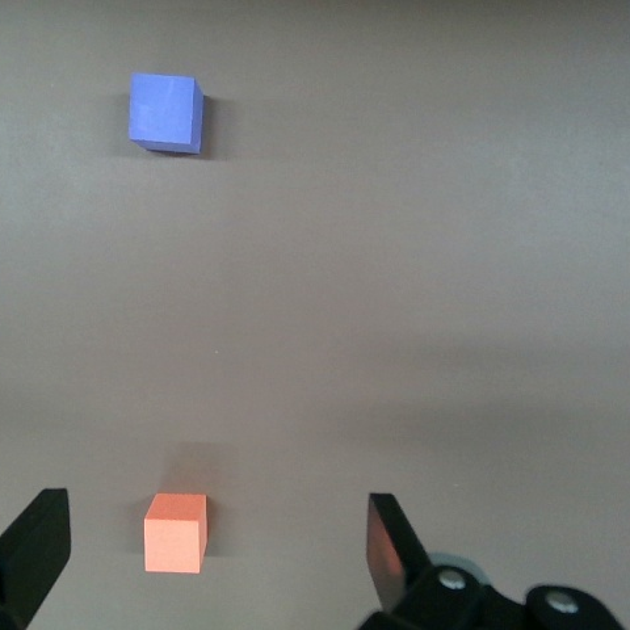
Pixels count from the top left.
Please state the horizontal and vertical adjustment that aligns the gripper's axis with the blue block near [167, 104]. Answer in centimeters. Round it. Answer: Move the gripper 7cm to the left and 22cm up.
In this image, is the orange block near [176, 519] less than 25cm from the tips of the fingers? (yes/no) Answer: No
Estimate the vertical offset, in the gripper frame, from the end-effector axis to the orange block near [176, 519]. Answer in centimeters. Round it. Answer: Shift 20cm down.
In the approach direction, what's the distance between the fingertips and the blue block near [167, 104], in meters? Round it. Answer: 0.33m.
